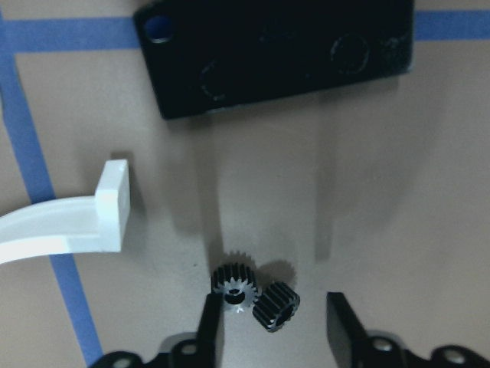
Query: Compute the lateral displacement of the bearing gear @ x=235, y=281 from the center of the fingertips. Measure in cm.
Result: left by 1.8cm
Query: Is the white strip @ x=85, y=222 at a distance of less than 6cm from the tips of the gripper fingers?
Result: no
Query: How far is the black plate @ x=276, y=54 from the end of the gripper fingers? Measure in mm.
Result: 110mm
